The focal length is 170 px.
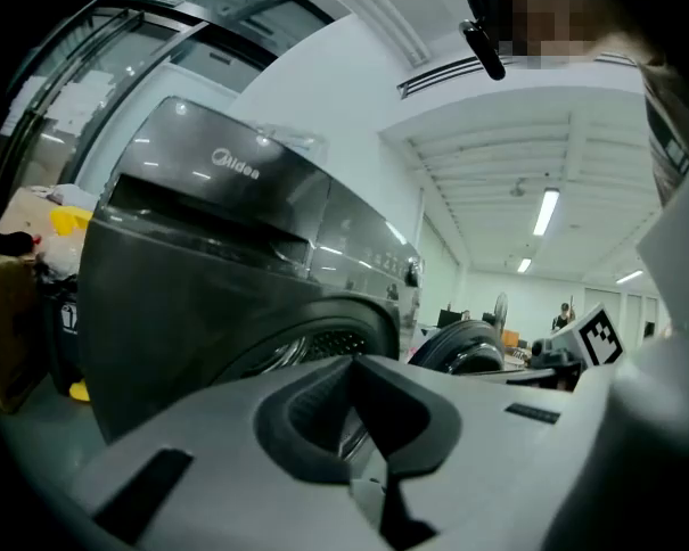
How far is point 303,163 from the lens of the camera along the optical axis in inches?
6.64

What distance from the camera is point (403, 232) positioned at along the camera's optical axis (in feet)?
6.56

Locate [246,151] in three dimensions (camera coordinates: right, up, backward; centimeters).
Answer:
(-9.4, 11.7, -13.0)

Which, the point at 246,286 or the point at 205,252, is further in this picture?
the point at 246,286

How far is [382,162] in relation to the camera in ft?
5.17

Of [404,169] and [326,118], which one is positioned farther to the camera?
[404,169]

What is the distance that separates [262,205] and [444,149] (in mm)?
2478

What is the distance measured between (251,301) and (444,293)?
4.59 metres

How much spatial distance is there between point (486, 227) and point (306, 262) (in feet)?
13.42

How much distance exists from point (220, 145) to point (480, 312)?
5.84m

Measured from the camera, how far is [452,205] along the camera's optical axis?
8.773 feet

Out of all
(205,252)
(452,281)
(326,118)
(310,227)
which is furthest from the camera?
(452,281)

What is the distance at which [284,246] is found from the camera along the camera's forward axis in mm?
168

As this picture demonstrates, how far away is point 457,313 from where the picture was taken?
253.1cm

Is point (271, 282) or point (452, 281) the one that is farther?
point (452, 281)

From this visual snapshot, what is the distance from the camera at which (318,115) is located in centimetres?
103.0

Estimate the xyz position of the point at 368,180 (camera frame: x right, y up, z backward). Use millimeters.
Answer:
(220, 891, -1472)

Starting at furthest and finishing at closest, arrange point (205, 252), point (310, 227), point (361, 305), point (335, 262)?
point (361, 305) > point (335, 262) > point (310, 227) > point (205, 252)

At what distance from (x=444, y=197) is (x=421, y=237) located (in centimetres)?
83.1

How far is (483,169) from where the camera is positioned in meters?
1.63

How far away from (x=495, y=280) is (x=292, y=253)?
20.006ft

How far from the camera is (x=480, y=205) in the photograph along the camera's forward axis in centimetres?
234.1

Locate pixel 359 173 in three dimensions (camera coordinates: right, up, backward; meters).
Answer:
(0.127, 0.907, -1.386)
